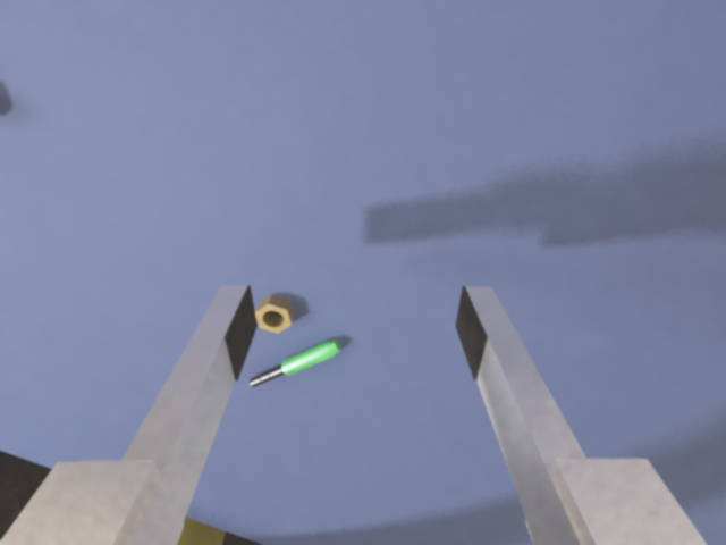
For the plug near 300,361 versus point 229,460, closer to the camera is the plug near 300,361.
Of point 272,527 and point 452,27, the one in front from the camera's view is point 452,27.
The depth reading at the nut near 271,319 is 222 millimeters.
